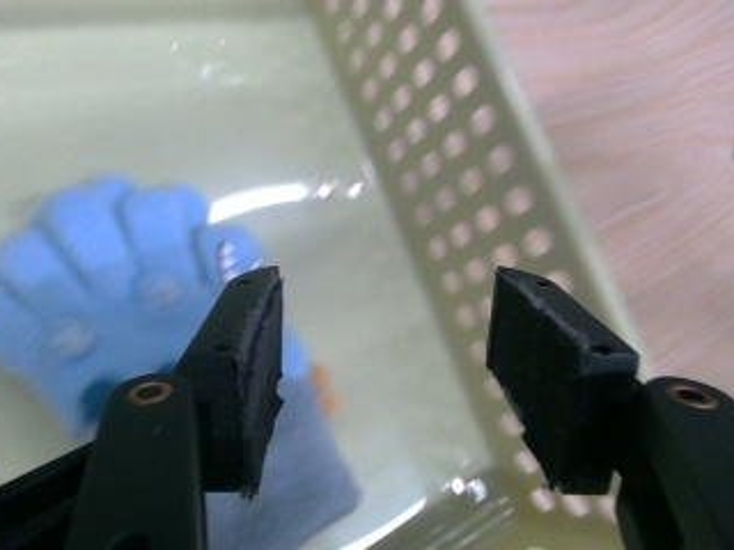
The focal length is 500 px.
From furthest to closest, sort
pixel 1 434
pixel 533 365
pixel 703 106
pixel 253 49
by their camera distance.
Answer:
pixel 703 106
pixel 253 49
pixel 1 434
pixel 533 365

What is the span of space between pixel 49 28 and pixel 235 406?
194mm

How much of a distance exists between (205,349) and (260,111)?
0.17 meters

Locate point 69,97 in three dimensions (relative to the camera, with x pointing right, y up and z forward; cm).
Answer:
(-11.3, 6.8, 18.4)

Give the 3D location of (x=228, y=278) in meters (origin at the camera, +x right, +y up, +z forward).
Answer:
(-0.048, -0.001, 0.169)

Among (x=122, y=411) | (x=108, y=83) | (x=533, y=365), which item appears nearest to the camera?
(x=122, y=411)

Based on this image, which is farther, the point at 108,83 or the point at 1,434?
the point at 108,83

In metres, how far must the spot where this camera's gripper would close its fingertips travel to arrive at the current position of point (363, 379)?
0.09

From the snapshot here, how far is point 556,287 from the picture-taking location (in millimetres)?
93

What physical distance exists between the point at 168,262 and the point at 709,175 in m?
0.35

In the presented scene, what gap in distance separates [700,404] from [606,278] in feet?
0.31

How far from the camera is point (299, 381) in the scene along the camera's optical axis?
0.538 ft

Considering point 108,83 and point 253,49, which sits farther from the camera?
point 253,49

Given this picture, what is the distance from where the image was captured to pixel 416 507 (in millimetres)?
196

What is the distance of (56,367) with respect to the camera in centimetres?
13.9

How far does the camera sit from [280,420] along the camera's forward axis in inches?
6.15

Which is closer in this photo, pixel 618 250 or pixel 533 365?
pixel 533 365

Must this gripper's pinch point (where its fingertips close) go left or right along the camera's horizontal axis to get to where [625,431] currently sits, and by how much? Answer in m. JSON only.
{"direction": "right", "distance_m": 0.032}

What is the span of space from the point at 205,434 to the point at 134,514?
2.4 centimetres

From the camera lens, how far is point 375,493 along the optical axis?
0.626 feet

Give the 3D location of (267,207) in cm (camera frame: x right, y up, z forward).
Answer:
(-4.1, 2.8, 20.4)

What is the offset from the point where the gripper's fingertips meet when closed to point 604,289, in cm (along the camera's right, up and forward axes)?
(6.7, 0.3, 3.9)

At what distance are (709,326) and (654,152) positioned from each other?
0.11m

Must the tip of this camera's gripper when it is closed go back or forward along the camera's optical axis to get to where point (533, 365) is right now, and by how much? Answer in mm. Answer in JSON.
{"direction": "back", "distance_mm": 29}

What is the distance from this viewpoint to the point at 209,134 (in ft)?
0.67

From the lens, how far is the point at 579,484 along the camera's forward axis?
76 mm

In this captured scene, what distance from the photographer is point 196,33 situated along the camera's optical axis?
0.698 feet
